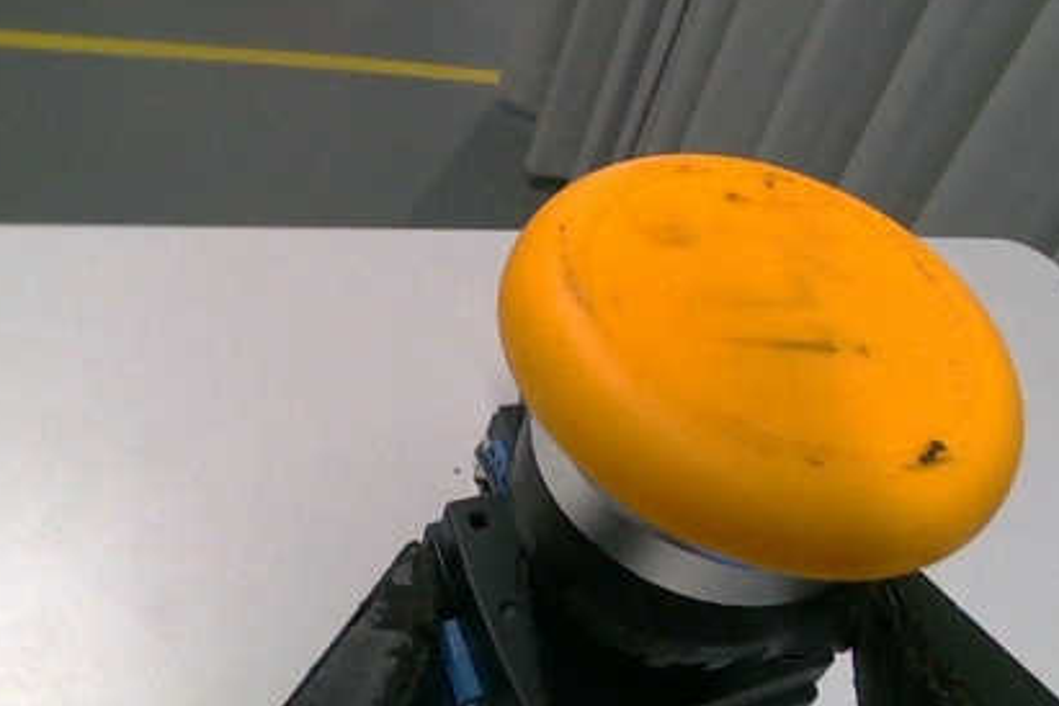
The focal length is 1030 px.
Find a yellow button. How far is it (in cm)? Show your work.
Location: (756, 349)
Edge pixels: (503, 270), (1019, 463)
Span in the image = √((1019 - 503)² + (463 - 270)²) = 551 px
Real span ≈ 3.8 cm
Depth = focal length × real span / span in the image = 1030 × 3.8 / 551 = 7.1 cm
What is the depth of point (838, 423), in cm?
6.6
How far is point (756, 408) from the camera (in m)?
0.065
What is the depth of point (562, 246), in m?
0.073
